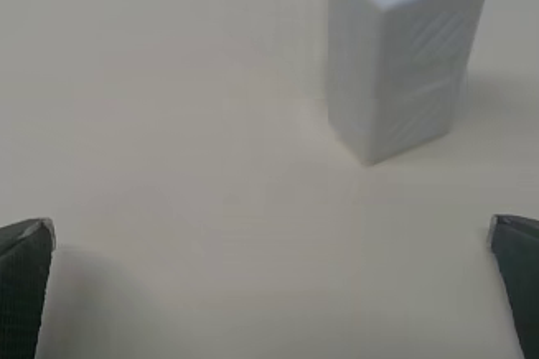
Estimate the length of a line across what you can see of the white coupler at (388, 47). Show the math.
Actual span ≈ 2.2 cm
Edges: (326, 45), (469, 51)
Span in the image = √((469 - 326)² + (51 - 45)²) = 143 px
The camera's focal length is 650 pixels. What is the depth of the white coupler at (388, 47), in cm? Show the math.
Depth = focal length × actual span / span in the image = 650 × 2.2 / 143 = 10.0 cm
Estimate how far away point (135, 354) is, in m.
0.10
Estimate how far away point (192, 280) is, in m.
0.10
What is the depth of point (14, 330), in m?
0.08
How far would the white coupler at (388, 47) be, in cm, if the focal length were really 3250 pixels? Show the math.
Depth = focal length × actual span / span in the image = 3250 × 2.2 / 143 = 50.0 cm
